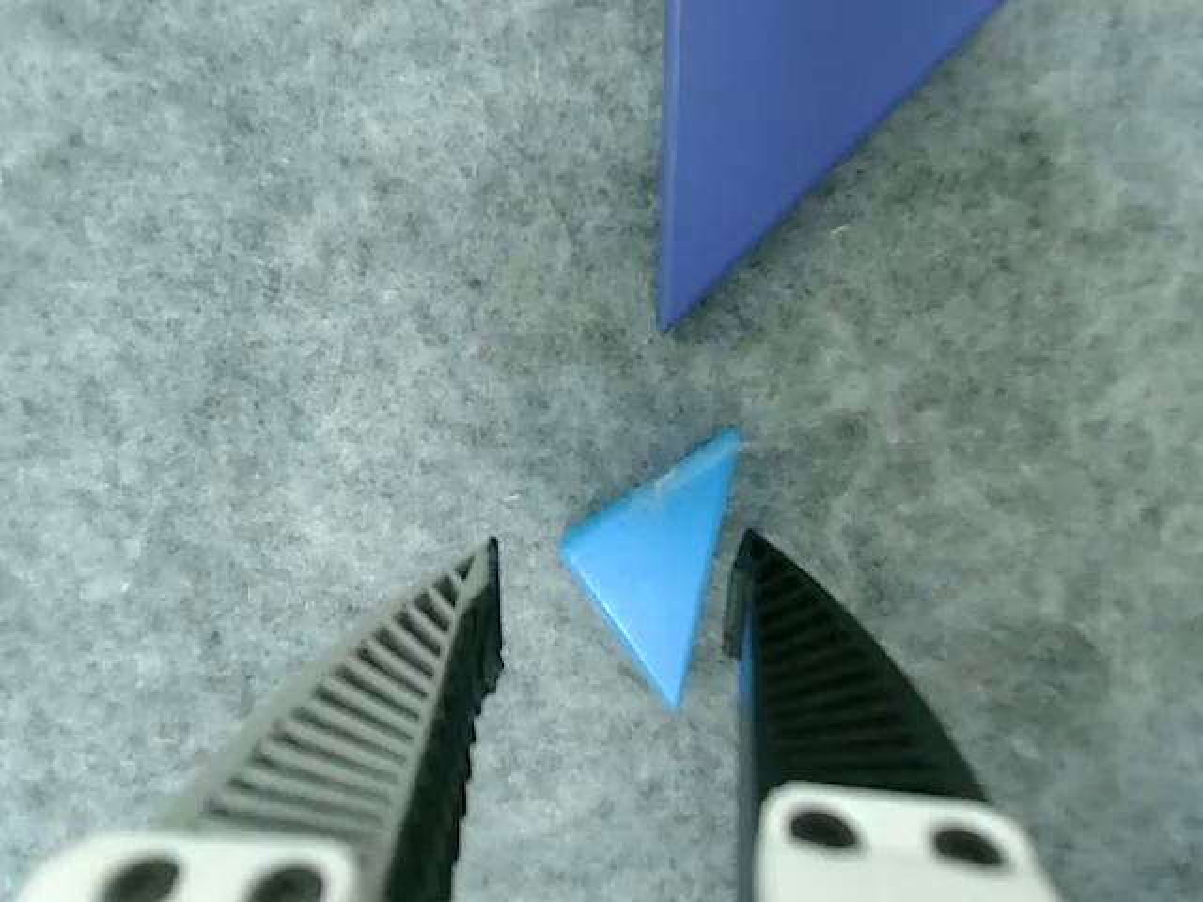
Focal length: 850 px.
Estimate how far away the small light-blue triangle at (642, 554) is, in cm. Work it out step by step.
Real size ≈ 2.4 cm
Edges: (567, 536), (711, 571)
Apparent size = √((711 - 567)² + (571 - 536)²) = 148 px
Depth = focal length × real size / apparent size = 850 × 2.4 / 148 = 13.8 cm
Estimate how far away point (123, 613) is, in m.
0.147
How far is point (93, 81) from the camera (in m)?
0.130
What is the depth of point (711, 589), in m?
0.147
